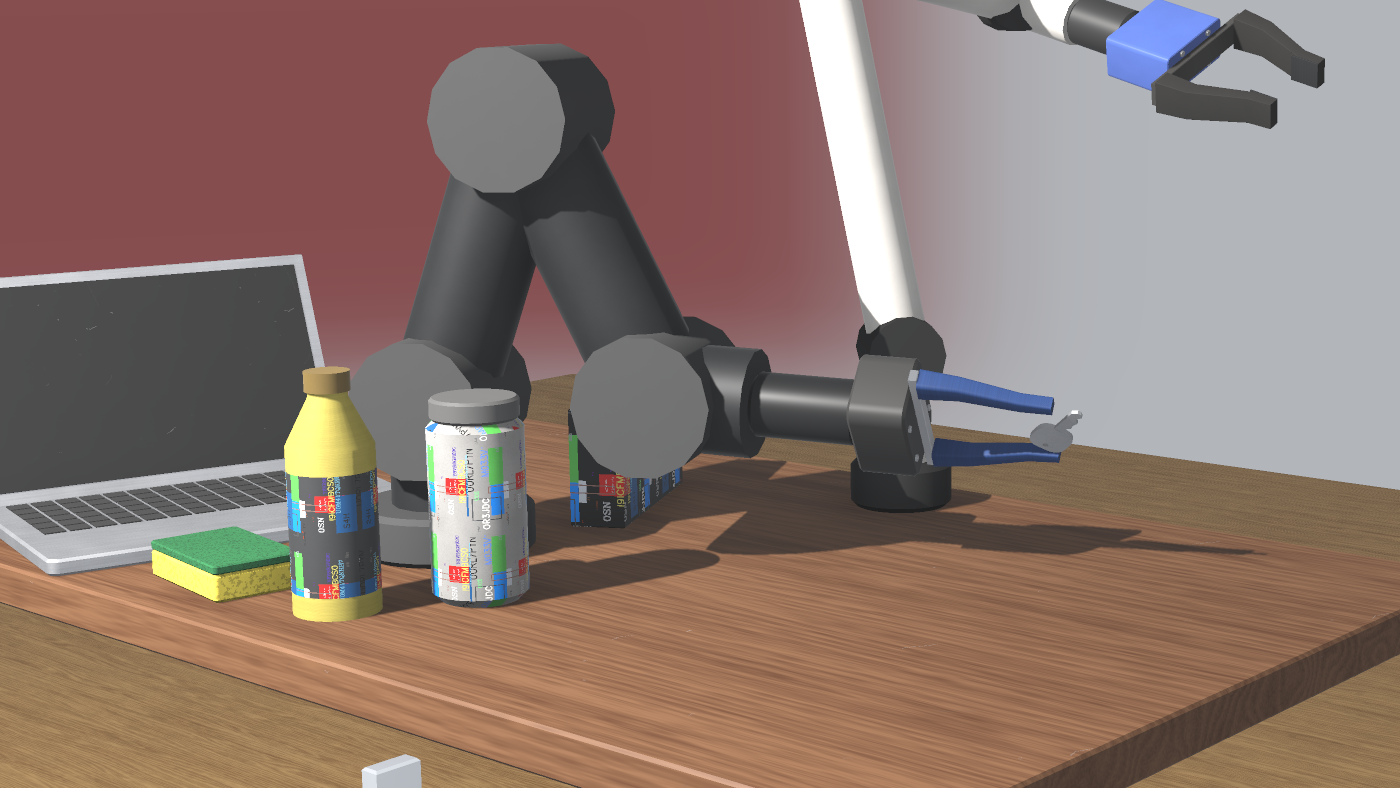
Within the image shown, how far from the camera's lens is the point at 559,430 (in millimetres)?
2061

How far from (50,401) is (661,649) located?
0.66 metres

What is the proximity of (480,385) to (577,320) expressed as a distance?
0.271ft

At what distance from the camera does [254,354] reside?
6.117ft

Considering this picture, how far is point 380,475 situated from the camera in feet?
6.16

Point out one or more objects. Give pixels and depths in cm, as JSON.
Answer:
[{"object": "jar", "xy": [477, 497], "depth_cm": 143.8}, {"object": "laptop", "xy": [149, 405], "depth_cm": 180.9}]

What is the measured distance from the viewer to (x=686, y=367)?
1.51 m

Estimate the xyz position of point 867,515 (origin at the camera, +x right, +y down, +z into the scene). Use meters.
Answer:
(0.127, 0.092, 1.697)

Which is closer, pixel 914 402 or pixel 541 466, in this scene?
pixel 914 402

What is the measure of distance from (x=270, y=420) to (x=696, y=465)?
35.8 cm

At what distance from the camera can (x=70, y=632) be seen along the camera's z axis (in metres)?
4.81

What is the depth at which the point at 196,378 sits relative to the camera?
6.019 ft

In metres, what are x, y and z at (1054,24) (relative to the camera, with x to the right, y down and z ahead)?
(0.290, -0.302, 1.825)

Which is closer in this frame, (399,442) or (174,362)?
(399,442)

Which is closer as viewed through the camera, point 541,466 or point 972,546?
point 972,546

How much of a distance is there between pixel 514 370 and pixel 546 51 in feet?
0.77

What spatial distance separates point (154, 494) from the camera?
1759 millimetres

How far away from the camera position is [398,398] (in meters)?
1.55
